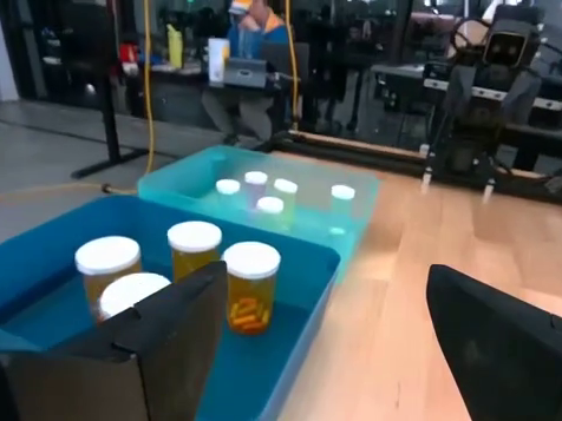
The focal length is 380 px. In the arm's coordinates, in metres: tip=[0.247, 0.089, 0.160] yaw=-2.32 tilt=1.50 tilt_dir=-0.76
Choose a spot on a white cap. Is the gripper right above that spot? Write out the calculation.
White cap: at (110, 252)
Spot straight below the gripper: below the image
Gap right in the image ≈ -0.145 m
Gap up in the image ≈ 0.169 m
Image right, in the arm's axes = (cos(yaw), sin(yaw)) = (cos(-2.32), sin(-2.32)) = (-0.681, -0.732)
Image up, in the arm's axes = (-sin(yaw), cos(yaw)) = (0.732, -0.681)
Move = gap right × image right + gap up × image up = -0.145 × (-0.681, -0.732) + 0.169 × (0.732, -0.681) = (0.222, -0.009) m
New position = tip + move = (0.247, 0.089) + (0.222, -0.009) = (0.469, 0.080) m
Distance to move = √(0.222² + (-0.009)²) = 0.222 m
Lined up (within 0.02 m)? 0.222 ≥ 0.02, so no
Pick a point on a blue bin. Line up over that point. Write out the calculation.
Blue bin: at (2, 301)
Spot straight below the gripper: below the image
Gap right in the image ≈ -0.237 m
Gap up in the image ≈ 0.165 m
Image right, in the arm's axes = (cos(yaw), sin(yaw)) = (cos(-2.32), sin(-2.32)) = (-0.681, -0.732)
Image up, in the arm's axes = (-sin(yaw), cos(yaw)) = (0.732, -0.681)
Move = gap right × image right + gap up × image up = -0.237 × (-0.681, -0.732) + 0.165 × (0.732, -0.681) = (0.282, 0.061) m
New position = tip + move = (0.247, 0.089) + (0.282, 0.061) = (0.529, 0.150) m
Distance to move = √(0.282² + 0.061²) = 0.289 m
Lined up to begin with (within 0.02 m)? 0.289 ≥ 0.02, so no
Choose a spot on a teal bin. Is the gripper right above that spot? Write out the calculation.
Teal bin: at (326, 224)
Spot straight below the gripper: below the image
Gap right in the image ≈ 0.050 m
Gap up in the image ≈ 0.375 m
Image right, in the arm's axes = (cos(yaw), sin(yaw)) = (cos(-2.32), sin(-2.32)) = (-0.681, -0.732)
Image up, in the arm's axes = (-sin(yaw), cos(yaw)) = (0.732, -0.681)
Move = gap right × image right + gap up × image up = 0.050 × (-0.681, -0.732) + 0.375 × (0.732, -0.681) = (0.240, -0.292) m
New position = tip + move = (0.247, 0.089) + (0.240, -0.292) = (0.487, -0.203) m
Distance to move = √(0.240² + (-0.292)²) = 0.378 m
Lined up (within 0.02 m)? 0.378 ≥ 0.02, so no
